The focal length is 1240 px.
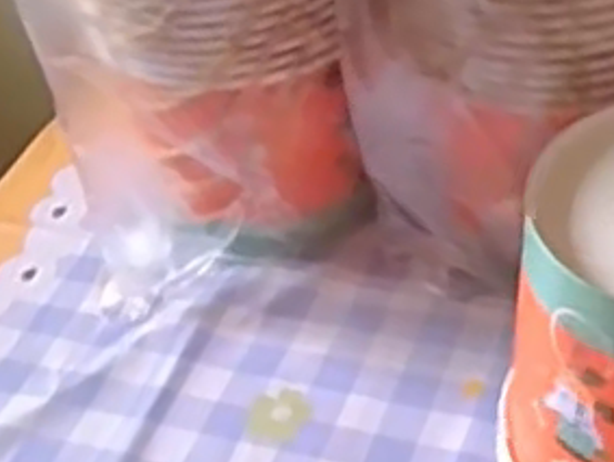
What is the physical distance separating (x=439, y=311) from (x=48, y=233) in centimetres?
25.5

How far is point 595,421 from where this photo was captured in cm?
48.1

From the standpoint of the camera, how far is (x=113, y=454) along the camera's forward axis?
2.086ft

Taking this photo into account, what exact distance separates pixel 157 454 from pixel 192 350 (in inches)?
2.67

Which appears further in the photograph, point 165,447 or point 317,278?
point 317,278

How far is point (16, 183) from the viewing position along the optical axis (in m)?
0.810

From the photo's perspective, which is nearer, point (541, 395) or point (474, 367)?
point (541, 395)

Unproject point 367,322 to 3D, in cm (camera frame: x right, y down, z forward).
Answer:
(3.3, 4.9, 67.6)

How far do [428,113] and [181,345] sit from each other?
0.196m

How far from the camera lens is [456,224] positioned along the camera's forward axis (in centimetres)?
62.7

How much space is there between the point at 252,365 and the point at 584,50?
0.246 meters

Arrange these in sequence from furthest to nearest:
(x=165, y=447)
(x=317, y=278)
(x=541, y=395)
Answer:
(x=317, y=278) → (x=165, y=447) → (x=541, y=395)

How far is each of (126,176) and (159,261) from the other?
5.2 cm

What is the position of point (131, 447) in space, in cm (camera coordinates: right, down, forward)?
(-8.6, 10.6, 63.7)

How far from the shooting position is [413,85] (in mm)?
583

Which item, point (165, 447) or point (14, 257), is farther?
point (14, 257)

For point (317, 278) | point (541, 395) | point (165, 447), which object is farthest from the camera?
point (317, 278)

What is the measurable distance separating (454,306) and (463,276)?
17mm

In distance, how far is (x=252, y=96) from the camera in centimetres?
63.6

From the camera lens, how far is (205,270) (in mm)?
715

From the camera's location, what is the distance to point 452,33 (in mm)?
546

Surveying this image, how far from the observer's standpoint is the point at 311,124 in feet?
2.165

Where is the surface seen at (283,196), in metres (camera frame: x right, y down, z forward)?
(-0.013, -0.019, 0.685)
